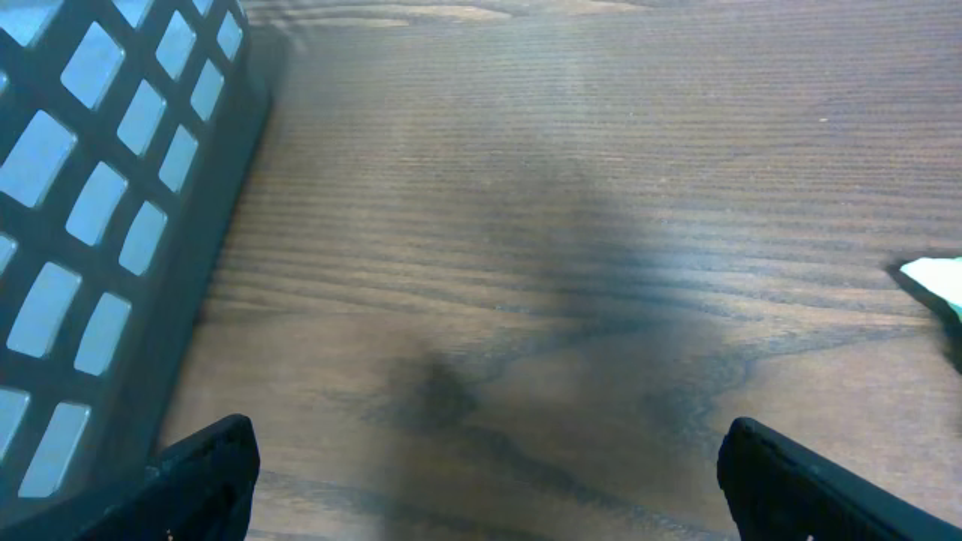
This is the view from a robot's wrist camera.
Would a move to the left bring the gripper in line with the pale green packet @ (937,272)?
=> no
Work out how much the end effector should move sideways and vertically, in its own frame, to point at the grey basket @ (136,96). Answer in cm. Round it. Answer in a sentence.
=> It's 12cm to the left and 5cm up in the gripper's frame.
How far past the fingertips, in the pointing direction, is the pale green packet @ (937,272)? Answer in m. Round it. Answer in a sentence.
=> Moving straight along its axis, the tool tip reaches the level of the pale green packet @ (937,272) after 0.09m.
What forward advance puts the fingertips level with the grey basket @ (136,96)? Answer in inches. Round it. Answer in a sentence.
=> The approach depth from the fingertips to the grey basket @ (136,96) is about 4in.
